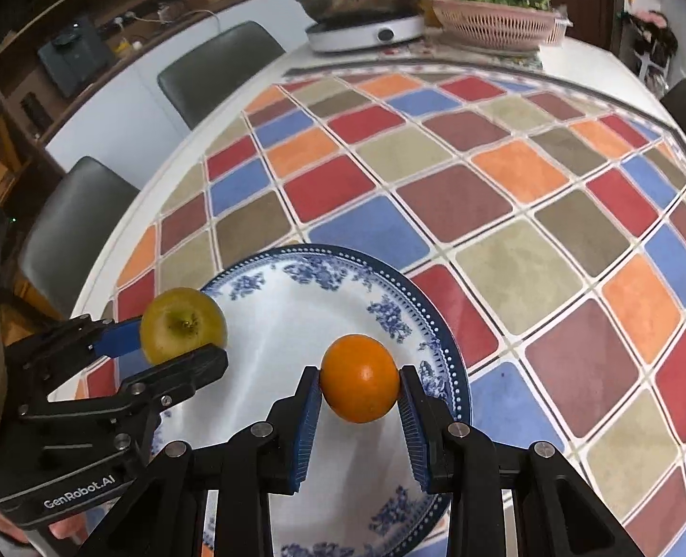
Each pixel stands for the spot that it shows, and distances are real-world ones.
Query: How far is the spot at pixel x=280, y=249 away from the spot at pixel x=492, y=425?
Result: Around 6.9 inches.
Query: I'd like the distance from the camera to the spot at pixel x=379, y=178.
Result: Around 9.3 inches.
Query: Is it the spot at pixel x=455, y=80 or the spot at pixel x=346, y=180 that's farther from the camera?
Result: The spot at pixel x=455, y=80.
Query: What's the distance to the spot at pixel x=492, y=425 from the camera position?
Result: Around 5.0 inches.
Query: Depth-wise, the spot at pixel x=213, y=400 or the spot at pixel x=280, y=249: which comes first?
Result: The spot at pixel x=213, y=400.
Query: What's the depth to the spot at pixel x=297, y=314?
Result: Around 7.3 inches.
Query: How far apart are the spot at pixel x=346, y=180 and the spot at pixel x=379, y=178 in real space, point to point?
Result: Around 1.1 inches.
